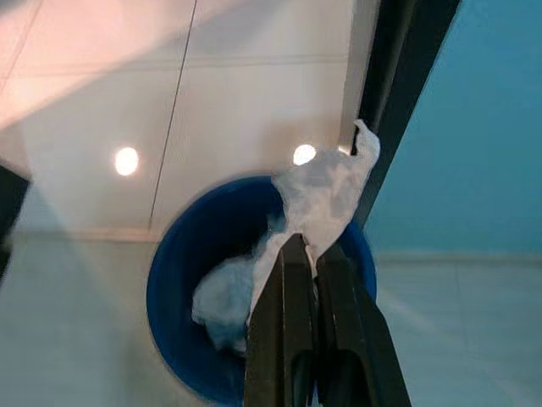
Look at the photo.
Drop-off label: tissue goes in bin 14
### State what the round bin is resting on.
The tiled floor.

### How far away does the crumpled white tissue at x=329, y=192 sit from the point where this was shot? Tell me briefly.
The crumpled white tissue at x=329, y=192 is at a depth of 11.2 centimetres.

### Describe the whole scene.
A dark gripper holds a crumpled white tissue-like item over a round blue bin, which already has pale crumpled material inside. The bin stands on a light, shiny tiled floor with bright light reflections. A blue surface with a dark edge is at the upper right.

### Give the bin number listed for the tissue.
Bin 14

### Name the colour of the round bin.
Dark blue.

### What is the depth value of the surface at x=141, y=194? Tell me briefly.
The estimated depth of the surface at x=141, y=194 from the camera is 81.9 centimetres.

